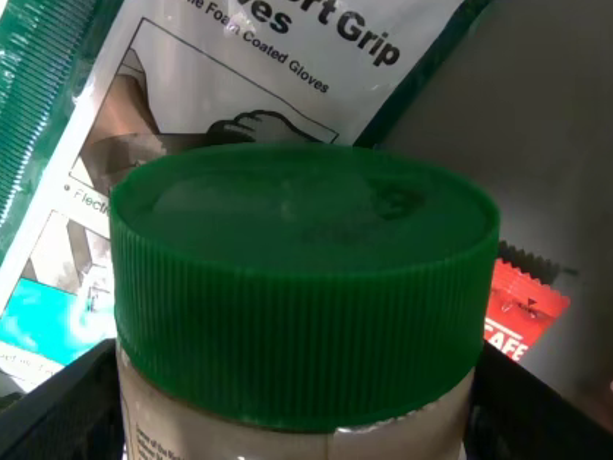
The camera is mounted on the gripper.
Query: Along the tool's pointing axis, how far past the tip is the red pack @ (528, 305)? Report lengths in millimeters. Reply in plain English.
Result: 27mm.
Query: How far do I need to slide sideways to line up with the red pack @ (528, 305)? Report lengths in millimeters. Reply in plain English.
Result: Approximately 64mm right.
